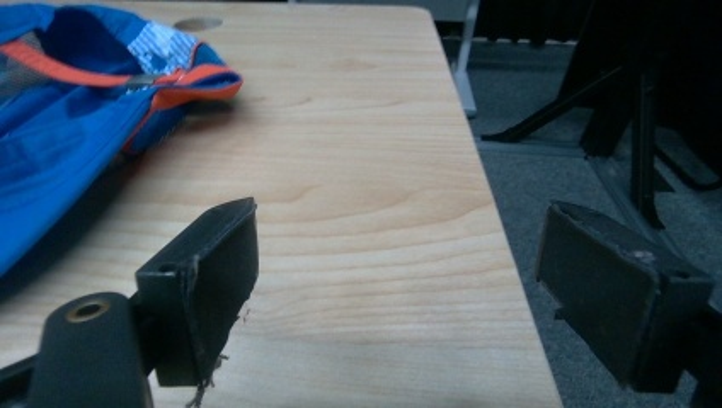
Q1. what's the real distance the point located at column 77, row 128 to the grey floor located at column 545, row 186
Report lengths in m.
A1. ~1.183 m

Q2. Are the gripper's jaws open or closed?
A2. Open

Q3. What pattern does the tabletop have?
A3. Wavy wood grain

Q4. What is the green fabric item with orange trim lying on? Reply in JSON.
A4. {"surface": "wooden table", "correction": "the fabric item is blue, not green"}

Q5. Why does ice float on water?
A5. Ice is less dense than liquid water because water expands as it freezes.

